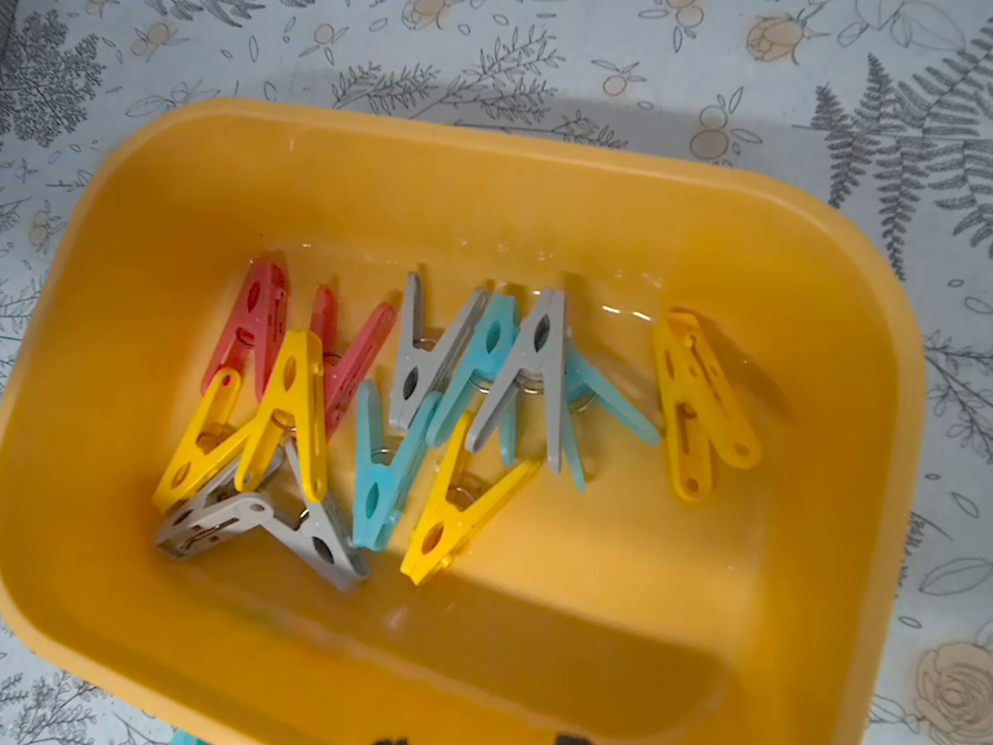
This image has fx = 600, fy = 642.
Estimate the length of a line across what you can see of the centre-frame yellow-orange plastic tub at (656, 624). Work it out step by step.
Real size ≈ 24.6 cm
Edge pixels: (1, 405), (893, 587)
Size in the image = √((893 − 1)² + (587 − 405)²) = 910 px
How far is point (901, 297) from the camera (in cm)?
13.5
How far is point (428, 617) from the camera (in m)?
0.211
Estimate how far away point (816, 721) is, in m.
0.134
